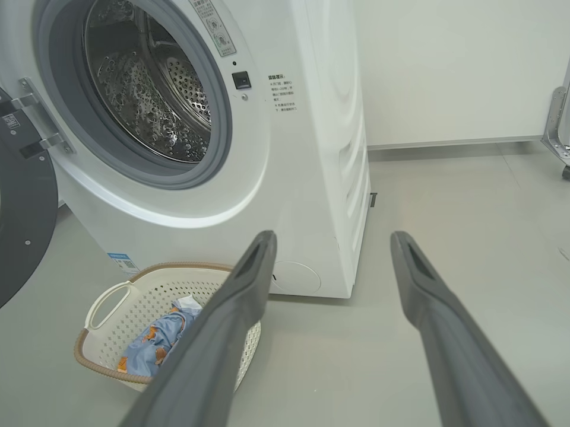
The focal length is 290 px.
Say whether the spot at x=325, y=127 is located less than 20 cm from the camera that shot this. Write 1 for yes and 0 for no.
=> 0
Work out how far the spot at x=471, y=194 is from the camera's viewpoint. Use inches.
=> 32.4 in
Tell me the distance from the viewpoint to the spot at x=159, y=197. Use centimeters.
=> 60.1 cm
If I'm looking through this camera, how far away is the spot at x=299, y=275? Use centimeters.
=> 58.3 cm
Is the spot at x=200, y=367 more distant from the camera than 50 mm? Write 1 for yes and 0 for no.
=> 1
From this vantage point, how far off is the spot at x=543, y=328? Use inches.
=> 17.6 in
